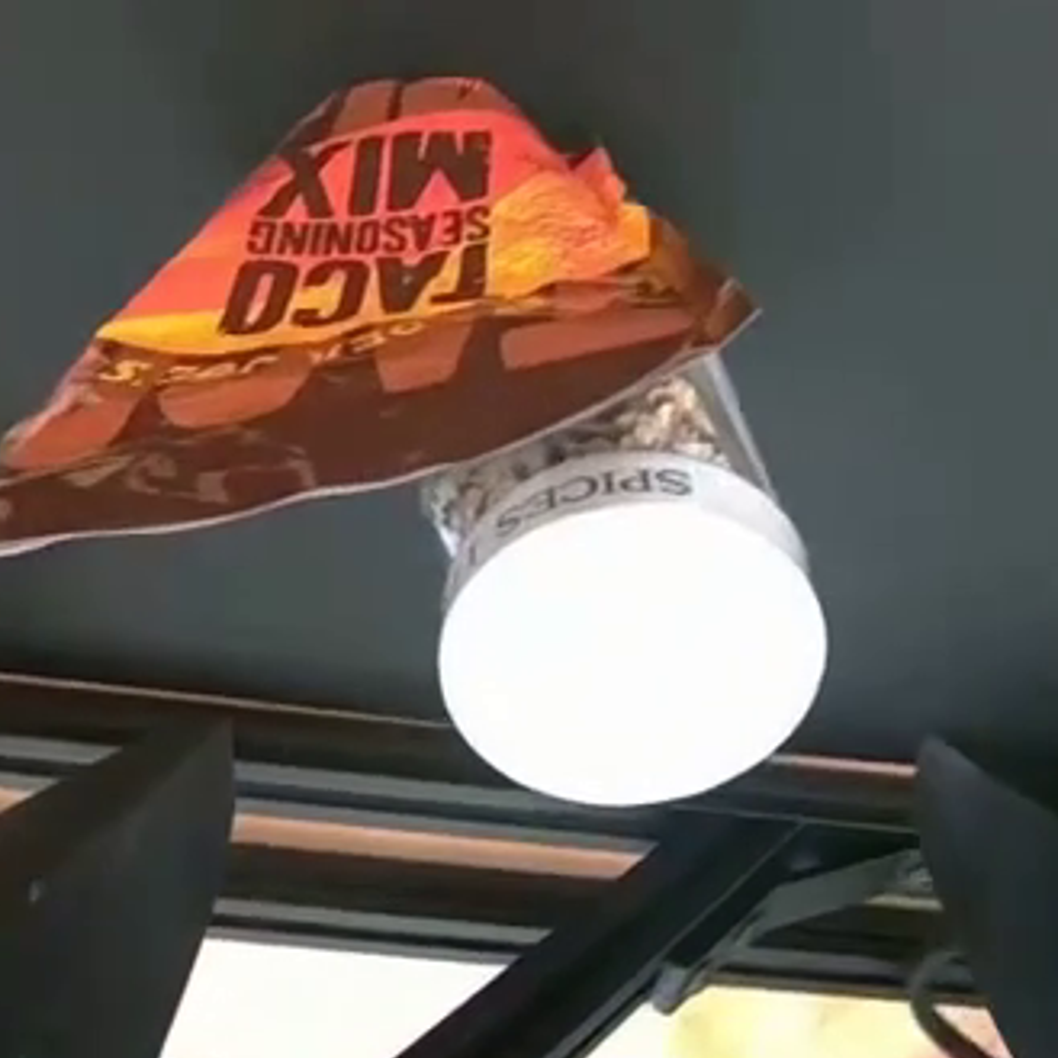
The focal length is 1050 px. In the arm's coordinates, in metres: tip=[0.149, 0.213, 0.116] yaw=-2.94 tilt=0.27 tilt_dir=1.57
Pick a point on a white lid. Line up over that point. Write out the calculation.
White lid: at (631, 644)
Going straight down, the gripper lands at: (583, 638)
Offset right in the picture ≈ 0.006 m
Offset up in the picture ≈ -0.001 m
Picture right, in the arm's axes = (cos(yaw), sin(yaw)) = (cos(-2.94), sin(-2.94)) = (-0.980, -0.200)
Picture up, in the arm's axes = (-sin(yaw), cos(yaw)) = (0.200, -0.980)
Move = offset right × picture right + offset up × picture up = 0.006 × (-0.980, -0.200) + (-0.001) × (0.200, -0.980) = (-0.006, 0.000) m
Goal = tip + move = (0.149, 0.213) + (-0.006, 0.000) = (0.143, 0.213) m
Distance to move = √((-0.006)² + 0.000²) = 0.006 m
Lined up before moving (within 0.02 m)? 0.006 < 0.02, so yes
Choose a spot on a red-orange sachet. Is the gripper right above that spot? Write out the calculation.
Red-orange sachet: at (339, 307)
Going straight down, the gripper lands at: (583, 638)
Offset right in the picture ≈ -0.033 m
Offset up in the picture ≈ 0.028 m
Picture right, in the arm's axes = (cos(yaw), sin(yaw)) = (cos(-2.94), sin(-2.94)) = (-0.980, -0.200)
Picture up, in the arm's axes = (-sin(yaw), cos(yaw)) = (0.200, -0.980)
Move = offset right × picture right + offset up × picture up = -0.033 × (-0.980, -0.200) + 0.028 × (0.200, -0.980) = (0.038, -0.021) m
Goal = tip + move = (0.149, 0.213) + (0.038, -0.021) = (0.187, 0.192) m
Distance to move = √(0.038² + (-0.021)²) = 0.043 m
Lined up (within 0.02 m)? 0.043 ≥ 0.02, so no
